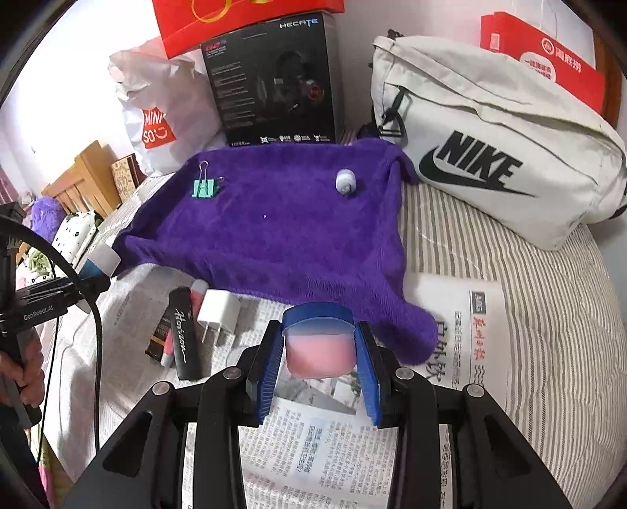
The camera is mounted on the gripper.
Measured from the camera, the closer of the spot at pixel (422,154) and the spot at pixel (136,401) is the spot at pixel (136,401).
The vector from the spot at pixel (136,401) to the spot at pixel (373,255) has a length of 25.0cm.
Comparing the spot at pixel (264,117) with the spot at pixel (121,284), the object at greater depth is the spot at pixel (264,117).
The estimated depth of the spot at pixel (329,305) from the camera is 11.7cm.
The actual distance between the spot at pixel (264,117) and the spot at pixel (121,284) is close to 34.2cm.
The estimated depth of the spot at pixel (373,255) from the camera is 19.0cm.
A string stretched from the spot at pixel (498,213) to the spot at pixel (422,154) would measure 11.4cm.
